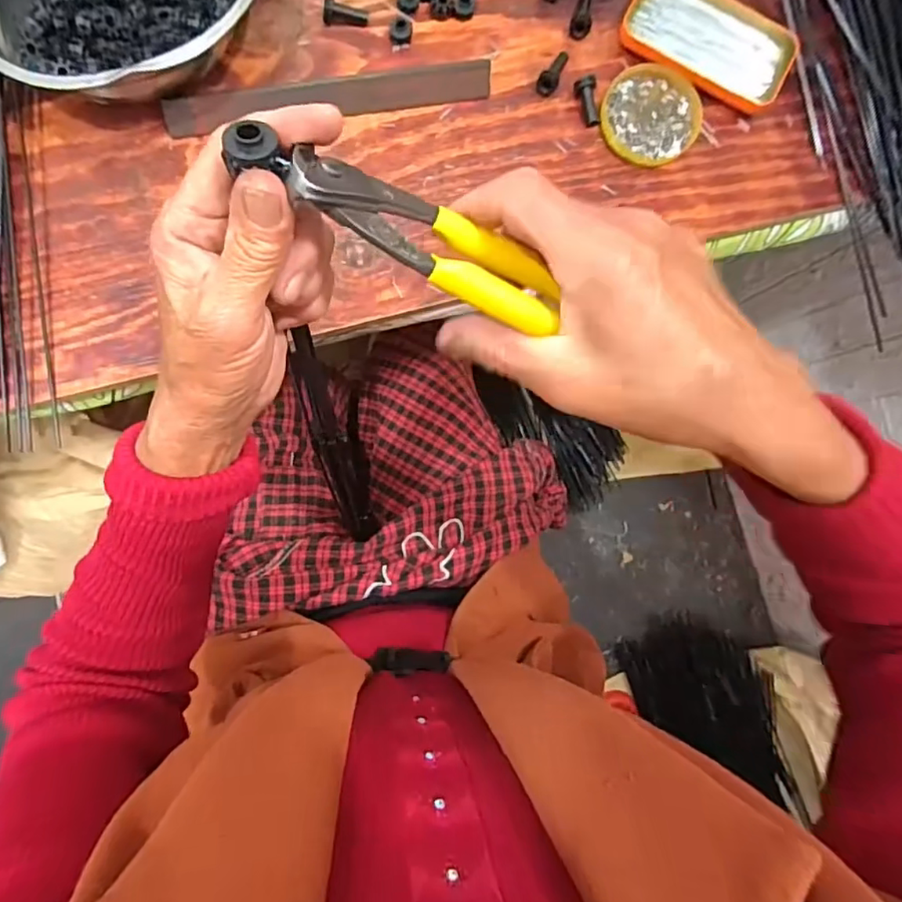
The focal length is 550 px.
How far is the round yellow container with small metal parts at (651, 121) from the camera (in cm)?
47.0
